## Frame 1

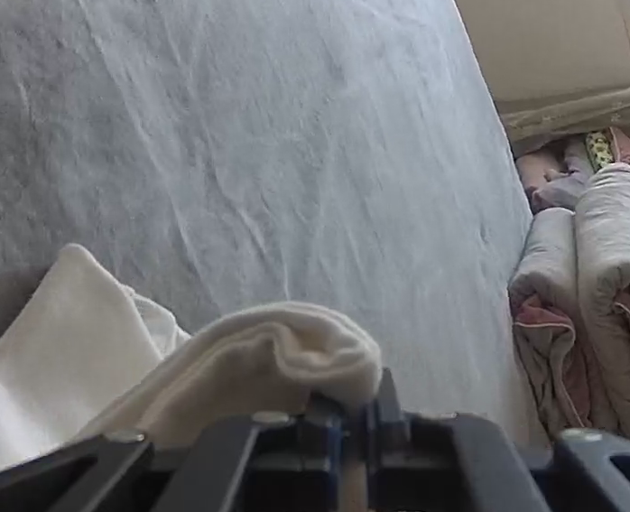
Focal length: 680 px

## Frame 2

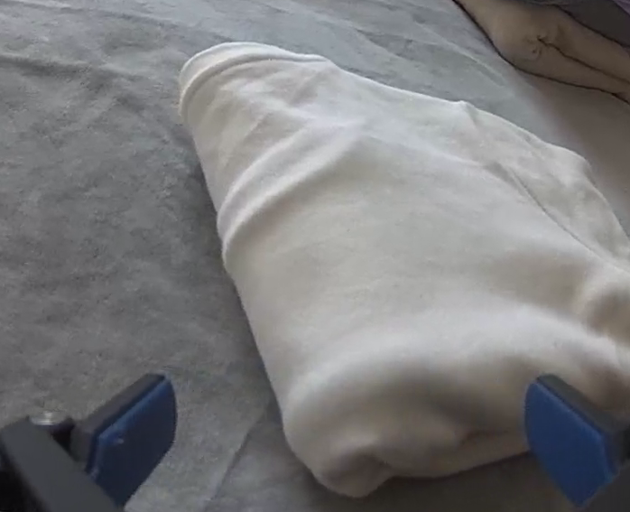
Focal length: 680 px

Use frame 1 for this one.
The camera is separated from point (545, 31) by 211.9cm.
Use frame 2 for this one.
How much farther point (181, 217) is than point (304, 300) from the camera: 4.8cm.
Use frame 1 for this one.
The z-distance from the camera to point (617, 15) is 203.6cm.
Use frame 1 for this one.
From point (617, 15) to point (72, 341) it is 230.1cm.
